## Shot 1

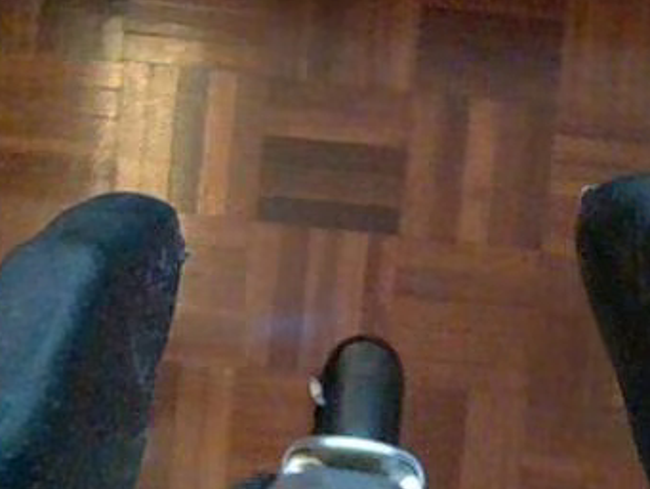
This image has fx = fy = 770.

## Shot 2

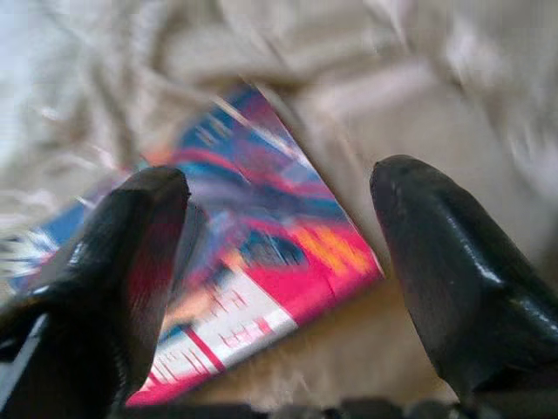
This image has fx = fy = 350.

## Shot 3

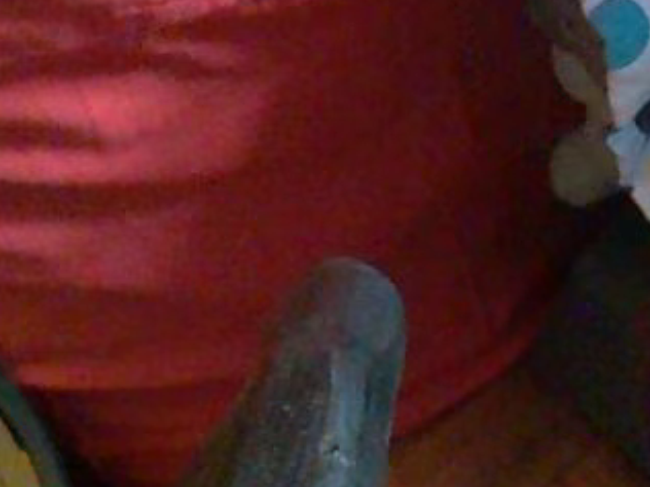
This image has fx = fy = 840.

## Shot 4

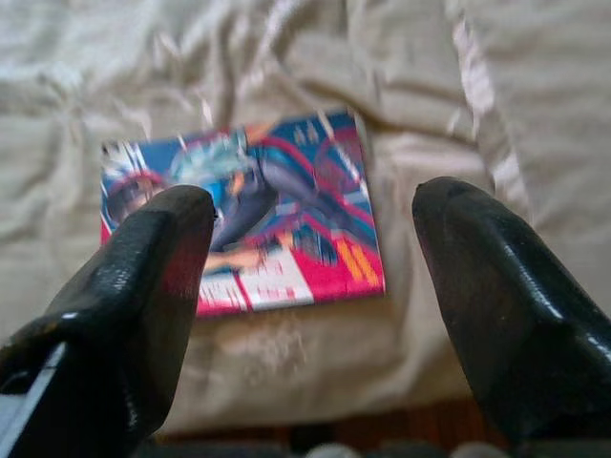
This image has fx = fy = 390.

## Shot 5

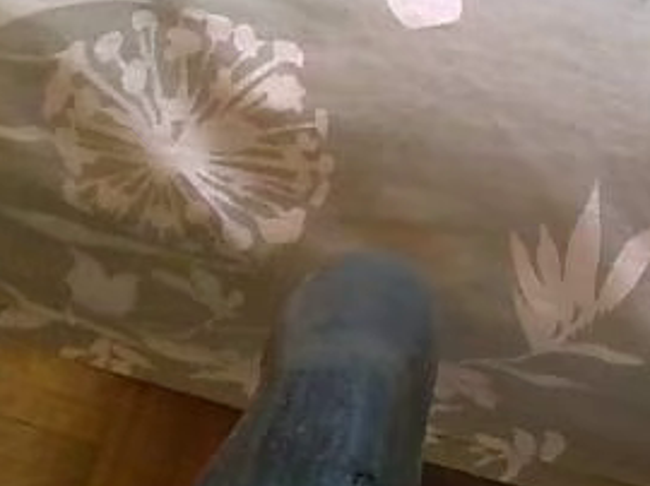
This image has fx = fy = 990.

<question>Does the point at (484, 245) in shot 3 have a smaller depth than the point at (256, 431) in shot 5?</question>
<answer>No</answer>
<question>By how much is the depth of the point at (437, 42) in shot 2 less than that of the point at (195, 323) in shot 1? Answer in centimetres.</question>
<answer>49.3 cm</answer>
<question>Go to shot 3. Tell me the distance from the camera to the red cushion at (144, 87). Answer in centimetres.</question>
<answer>27.8 cm</answer>
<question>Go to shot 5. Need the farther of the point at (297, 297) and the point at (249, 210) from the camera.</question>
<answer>The point at (249, 210)</answer>
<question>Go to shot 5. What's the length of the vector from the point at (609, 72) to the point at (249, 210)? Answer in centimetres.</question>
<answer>11.1 cm</answer>
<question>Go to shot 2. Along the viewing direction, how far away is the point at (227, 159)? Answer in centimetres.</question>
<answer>21.2 cm</answer>
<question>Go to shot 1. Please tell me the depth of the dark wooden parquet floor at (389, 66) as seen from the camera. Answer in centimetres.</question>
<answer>67.7 cm</answer>
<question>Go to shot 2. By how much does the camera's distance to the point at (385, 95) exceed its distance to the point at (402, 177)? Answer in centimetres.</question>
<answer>12.2 cm</answer>
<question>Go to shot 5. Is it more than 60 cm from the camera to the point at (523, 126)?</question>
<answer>No</answer>
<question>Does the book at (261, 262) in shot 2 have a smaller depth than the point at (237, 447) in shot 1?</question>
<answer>Yes</answer>
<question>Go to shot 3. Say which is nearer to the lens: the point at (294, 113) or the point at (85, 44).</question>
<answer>The point at (85, 44)</answer>
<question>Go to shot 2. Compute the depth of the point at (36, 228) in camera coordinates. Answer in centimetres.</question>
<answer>24.6 cm</answer>
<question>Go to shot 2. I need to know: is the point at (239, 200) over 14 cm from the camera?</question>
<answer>Yes</answer>
